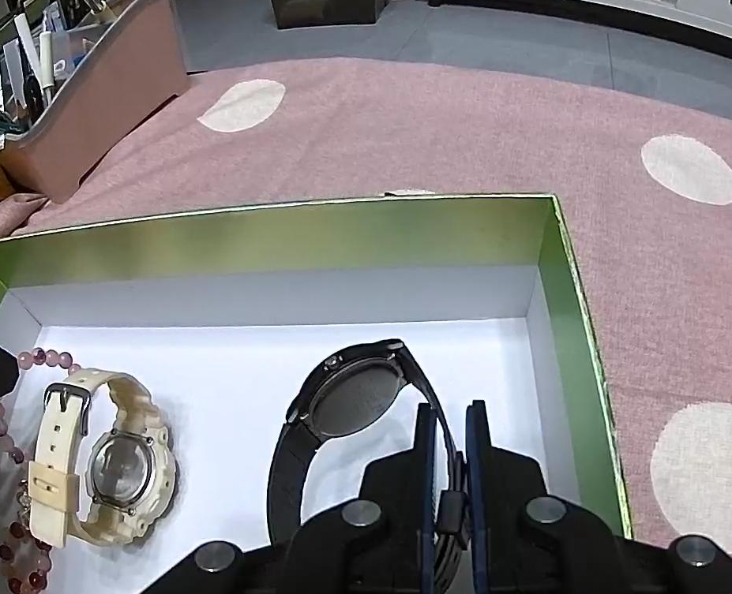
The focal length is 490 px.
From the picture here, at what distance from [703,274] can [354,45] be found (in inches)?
54.26

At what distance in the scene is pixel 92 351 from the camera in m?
0.227

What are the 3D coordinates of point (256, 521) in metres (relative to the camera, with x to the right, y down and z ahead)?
(-0.045, 0.085, 0.170)

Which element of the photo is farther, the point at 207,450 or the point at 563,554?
the point at 207,450

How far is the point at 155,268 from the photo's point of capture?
0.192 metres

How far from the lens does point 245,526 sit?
169 mm

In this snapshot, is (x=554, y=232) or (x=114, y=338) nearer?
(x=554, y=232)

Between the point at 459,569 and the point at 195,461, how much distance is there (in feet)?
0.371

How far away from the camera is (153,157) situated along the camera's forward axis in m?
0.326

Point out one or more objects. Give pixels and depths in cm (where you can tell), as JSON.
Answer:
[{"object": "box", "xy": [540, 318]}, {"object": "black watch", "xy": [354, 393], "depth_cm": 13.0}]

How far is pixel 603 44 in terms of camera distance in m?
1.238

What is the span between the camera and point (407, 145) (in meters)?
0.291

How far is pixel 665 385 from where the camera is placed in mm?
177

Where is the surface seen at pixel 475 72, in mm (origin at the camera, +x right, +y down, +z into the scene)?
(76, -167, 325)

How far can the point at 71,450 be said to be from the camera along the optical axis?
0.444 feet

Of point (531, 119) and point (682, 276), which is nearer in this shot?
point (682, 276)

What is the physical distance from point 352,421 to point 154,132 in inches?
12.47

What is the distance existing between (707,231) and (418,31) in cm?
139.3
